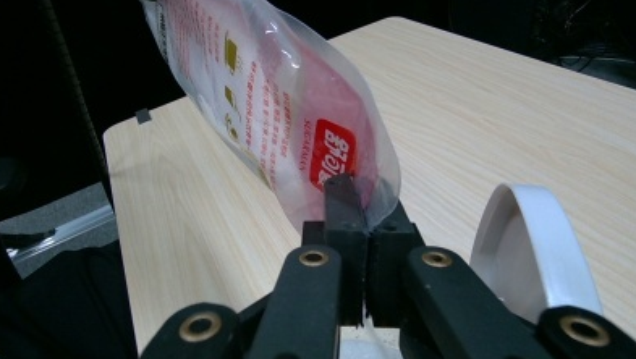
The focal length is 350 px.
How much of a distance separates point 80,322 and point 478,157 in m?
0.47

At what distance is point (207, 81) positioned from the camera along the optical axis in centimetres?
16.5

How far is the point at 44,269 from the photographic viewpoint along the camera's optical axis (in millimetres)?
453

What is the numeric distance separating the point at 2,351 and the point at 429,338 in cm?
43.7

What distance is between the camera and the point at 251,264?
325mm

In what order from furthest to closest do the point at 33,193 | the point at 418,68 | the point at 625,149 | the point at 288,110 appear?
the point at 33,193, the point at 418,68, the point at 625,149, the point at 288,110

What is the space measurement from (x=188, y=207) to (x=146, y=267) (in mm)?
79

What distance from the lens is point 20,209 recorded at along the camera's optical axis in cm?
123.2

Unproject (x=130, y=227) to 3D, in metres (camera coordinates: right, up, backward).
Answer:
(-0.207, -0.053, -0.391)

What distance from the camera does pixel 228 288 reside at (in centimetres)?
31.1

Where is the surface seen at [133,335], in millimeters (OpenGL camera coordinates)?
(-203, -172, -387)

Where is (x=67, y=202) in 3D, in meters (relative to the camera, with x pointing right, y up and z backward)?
(-0.987, -0.092, -1.392)

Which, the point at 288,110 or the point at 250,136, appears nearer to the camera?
the point at 288,110

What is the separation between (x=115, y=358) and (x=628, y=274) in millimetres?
475

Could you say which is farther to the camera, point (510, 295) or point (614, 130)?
point (614, 130)

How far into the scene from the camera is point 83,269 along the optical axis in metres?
0.44

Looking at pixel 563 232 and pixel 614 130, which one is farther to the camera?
pixel 614 130

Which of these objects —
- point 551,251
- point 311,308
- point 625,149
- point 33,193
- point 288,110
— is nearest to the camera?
point 311,308

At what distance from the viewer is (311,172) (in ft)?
0.42

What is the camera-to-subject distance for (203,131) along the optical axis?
0.51 metres

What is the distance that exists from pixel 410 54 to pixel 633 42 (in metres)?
1.56

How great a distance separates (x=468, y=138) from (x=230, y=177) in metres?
0.28

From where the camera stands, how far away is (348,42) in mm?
660
